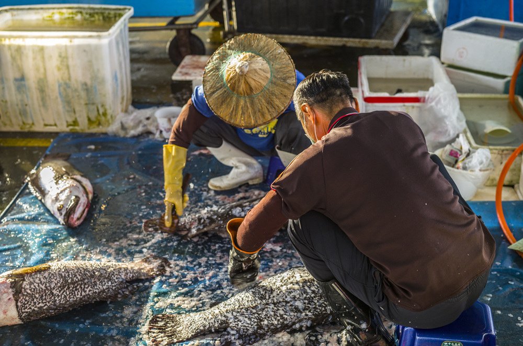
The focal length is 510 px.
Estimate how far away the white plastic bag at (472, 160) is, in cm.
339.6
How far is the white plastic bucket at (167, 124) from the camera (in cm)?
435.2
